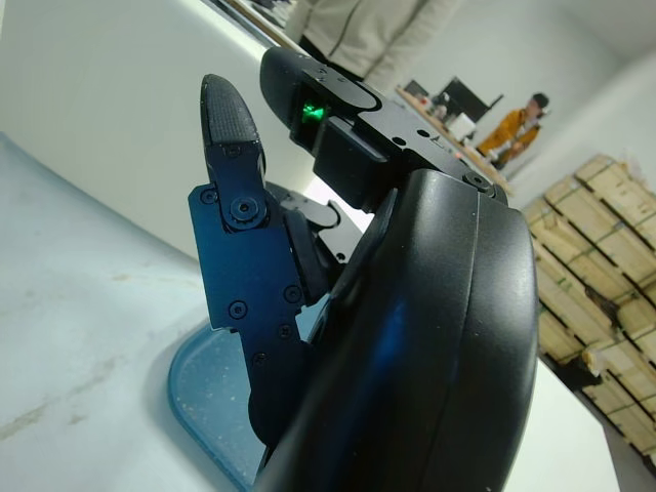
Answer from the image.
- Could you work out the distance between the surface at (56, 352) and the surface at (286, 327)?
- approx. 6.3 in
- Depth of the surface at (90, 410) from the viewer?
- approx. 6.0 in
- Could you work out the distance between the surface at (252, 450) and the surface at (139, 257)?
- approx. 5.7 in
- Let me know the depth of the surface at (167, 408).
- approx. 6.8 in
